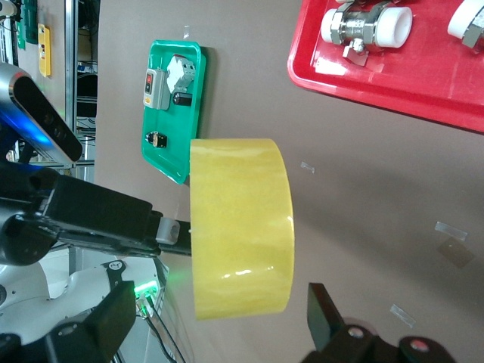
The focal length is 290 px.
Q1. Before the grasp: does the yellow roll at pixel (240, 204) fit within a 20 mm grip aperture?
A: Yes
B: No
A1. B

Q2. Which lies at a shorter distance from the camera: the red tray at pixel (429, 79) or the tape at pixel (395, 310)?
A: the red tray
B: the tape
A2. A

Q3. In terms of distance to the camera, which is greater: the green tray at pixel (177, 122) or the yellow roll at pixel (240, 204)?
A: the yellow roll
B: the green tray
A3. B

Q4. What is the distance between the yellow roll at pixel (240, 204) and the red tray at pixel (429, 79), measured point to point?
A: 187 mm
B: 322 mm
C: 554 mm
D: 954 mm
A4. B

